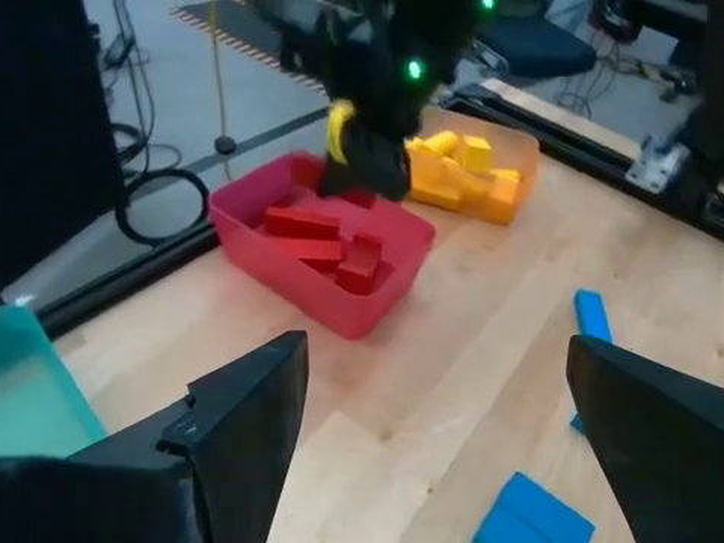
Operator: Does the point at [234, 266] appear closer to the camera than the point at [20, 163] in this picture? Reply YES or NO.
Robot: YES.
Operator: Does the point at [293, 267] appear closer to the camera than the point at [516, 68] in this picture? Reply YES or NO.
Robot: YES.
Operator: Does the point at [223, 478] appear closer to the camera than the point at [50, 414] in this picture? Reply YES or NO.
Robot: YES.
Operator: What's the z-distance of the point at [83, 157] from the camera, in metres?
Robot: 1.490
Operator: I'm wondering how far the point at [293, 267] is from the point at [83, 157]. Use metres.
Robot: 1.356
Operator: What's the spatial distance between the point at [516, 68] and the point at [50, 414], in metres?
Robot: 1.923
